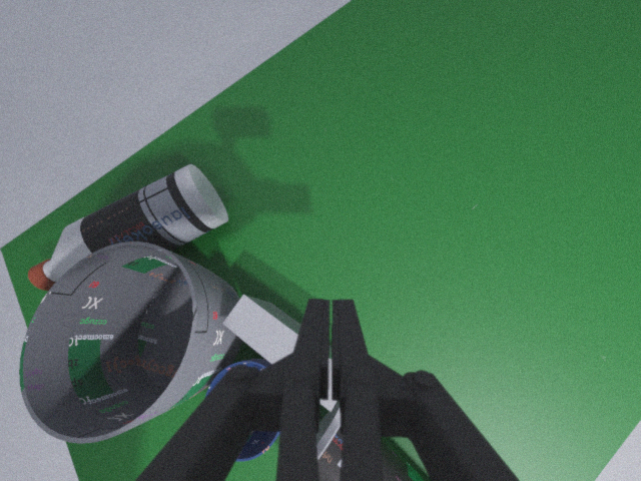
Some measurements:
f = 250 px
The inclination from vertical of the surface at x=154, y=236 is 29°.
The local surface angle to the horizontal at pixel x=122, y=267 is 88°.
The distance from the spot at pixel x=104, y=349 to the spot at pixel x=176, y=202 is 0.144 meters.
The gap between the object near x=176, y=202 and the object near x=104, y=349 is 0.017 meters.
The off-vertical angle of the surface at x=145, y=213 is 67°.
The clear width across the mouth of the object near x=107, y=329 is 0.120 meters.
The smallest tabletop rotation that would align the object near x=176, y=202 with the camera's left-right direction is 28°.
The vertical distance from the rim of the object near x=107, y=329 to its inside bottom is 0.089 meters.
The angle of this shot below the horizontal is 70°.
